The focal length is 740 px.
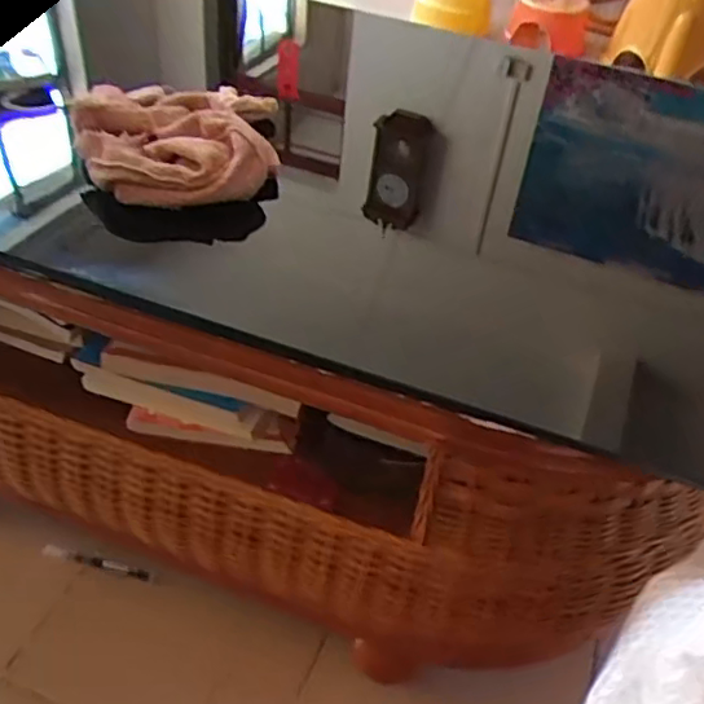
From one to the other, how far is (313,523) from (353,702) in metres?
0.31

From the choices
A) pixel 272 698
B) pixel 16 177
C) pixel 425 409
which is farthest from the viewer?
pixel 16 177

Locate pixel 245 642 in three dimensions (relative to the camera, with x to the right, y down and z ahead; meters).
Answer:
(-0.122, 0.332, 0.840)

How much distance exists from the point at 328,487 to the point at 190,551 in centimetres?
16.3

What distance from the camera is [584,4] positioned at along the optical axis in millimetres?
2395

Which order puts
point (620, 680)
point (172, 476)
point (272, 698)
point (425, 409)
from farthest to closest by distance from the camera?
point (272, 698) > point (172, 476) > point (425, 409) > point (620, 680)

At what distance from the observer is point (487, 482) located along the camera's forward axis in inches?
22.39

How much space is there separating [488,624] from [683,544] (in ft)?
0.60

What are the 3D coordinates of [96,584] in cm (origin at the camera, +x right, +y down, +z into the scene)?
(-30.1, 27.3, 86.5)

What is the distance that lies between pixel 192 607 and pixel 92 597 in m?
0.12

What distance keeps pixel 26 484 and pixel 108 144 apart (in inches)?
14.89

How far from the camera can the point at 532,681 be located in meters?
0.83

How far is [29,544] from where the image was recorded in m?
0.90

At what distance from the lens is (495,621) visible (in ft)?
2.10

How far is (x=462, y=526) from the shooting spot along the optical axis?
1.932 ft

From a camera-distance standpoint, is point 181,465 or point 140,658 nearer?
point 181,465

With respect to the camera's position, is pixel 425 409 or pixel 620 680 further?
pixel 425 409

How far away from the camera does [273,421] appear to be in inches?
25.93

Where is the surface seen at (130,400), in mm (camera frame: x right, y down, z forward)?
(-204, 45, 676)

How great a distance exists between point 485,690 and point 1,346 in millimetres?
642

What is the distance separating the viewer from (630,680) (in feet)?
1.25

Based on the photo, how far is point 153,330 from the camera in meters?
0.49

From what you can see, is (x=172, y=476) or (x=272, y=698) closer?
(x=172, y=476)
